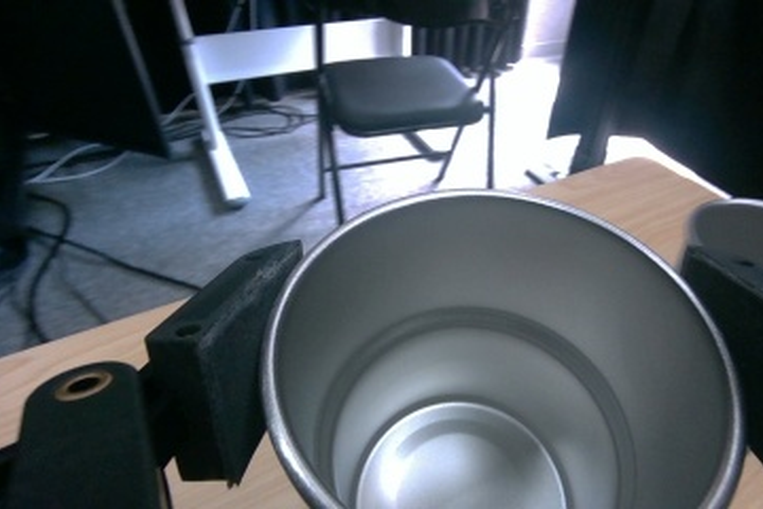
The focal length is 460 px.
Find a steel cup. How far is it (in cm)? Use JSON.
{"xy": [497, 350], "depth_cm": 11.1}
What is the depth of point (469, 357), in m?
0.112
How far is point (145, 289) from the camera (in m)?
1.188
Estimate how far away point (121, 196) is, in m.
1.457
